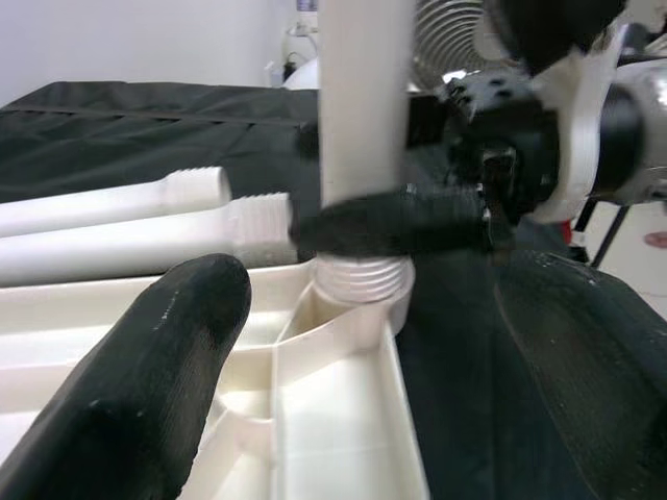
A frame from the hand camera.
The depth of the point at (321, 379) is 8.6 inches.
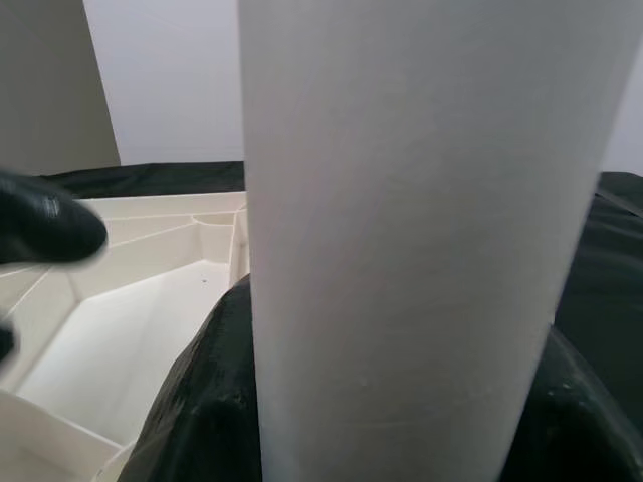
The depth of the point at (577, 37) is 1.7 inches.
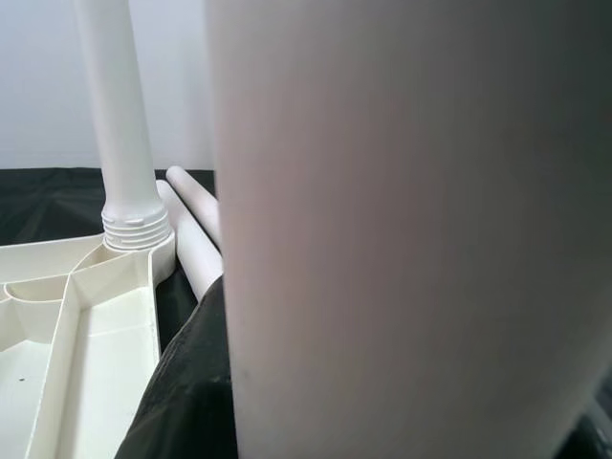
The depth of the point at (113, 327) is 11.5 inches.
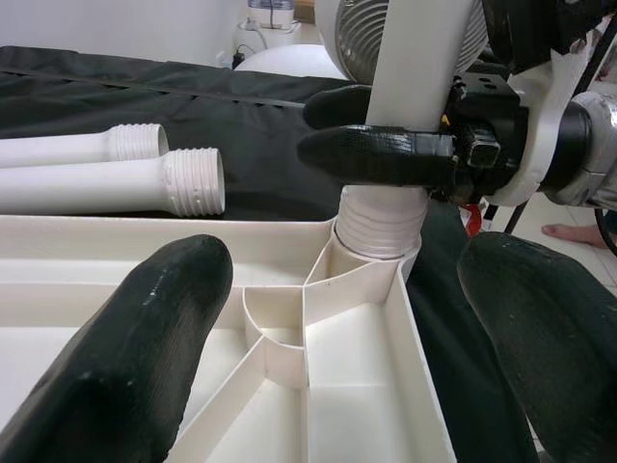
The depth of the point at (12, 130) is 15.1 inches.
